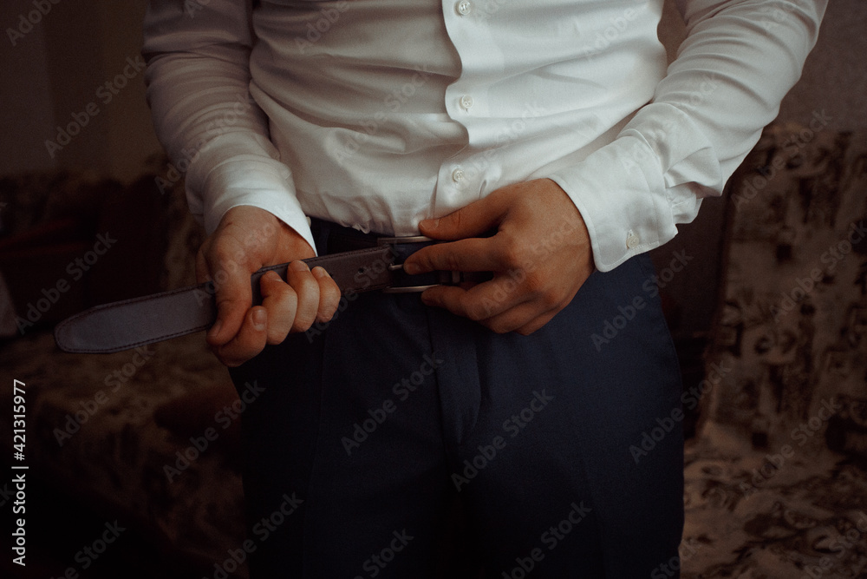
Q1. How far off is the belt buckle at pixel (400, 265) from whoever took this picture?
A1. Roughly 61.3 cm.

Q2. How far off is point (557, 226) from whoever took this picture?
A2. Roughly 58.3 cm.

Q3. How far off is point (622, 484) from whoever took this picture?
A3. Roughly 63.8 cm.

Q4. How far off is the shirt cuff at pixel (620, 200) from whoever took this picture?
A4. Roughly 59.9 cm.

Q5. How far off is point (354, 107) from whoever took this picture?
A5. Roughly 63.5 cm.

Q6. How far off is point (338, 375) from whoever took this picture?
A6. Roughly 64.0 cm.

